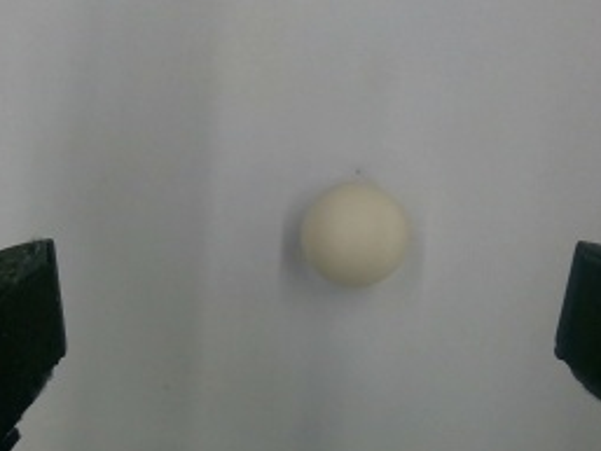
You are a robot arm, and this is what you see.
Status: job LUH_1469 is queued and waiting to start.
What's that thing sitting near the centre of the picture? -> A cream-coloured ball
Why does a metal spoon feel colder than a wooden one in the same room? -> Metal conducts heat away from your hand faster than wood does.
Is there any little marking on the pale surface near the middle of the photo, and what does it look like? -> A tiny dark speck
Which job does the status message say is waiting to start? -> LUH_1469
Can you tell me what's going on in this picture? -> A round, cream-coloured ball sits on a plain pale grey-white surface, with the dark tips of a gripper showing at the left and right edges.
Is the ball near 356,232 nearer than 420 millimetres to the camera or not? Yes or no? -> Yes.
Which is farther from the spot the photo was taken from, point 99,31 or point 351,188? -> Point 99,31.
